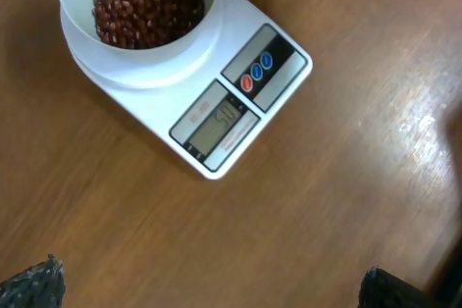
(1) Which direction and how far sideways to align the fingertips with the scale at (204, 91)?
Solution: 1.1 centimetres to the left
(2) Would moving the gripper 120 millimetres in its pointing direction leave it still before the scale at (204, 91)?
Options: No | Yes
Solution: Yes
